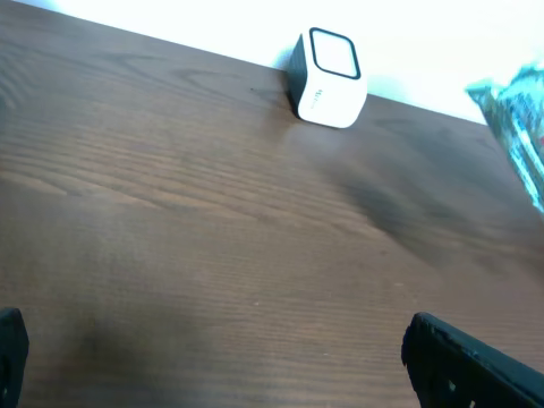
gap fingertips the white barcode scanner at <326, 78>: 428 millimeters
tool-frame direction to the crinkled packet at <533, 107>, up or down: up
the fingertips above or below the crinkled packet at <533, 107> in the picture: below
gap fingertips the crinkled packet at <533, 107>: 239 millimeters
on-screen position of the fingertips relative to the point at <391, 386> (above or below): above
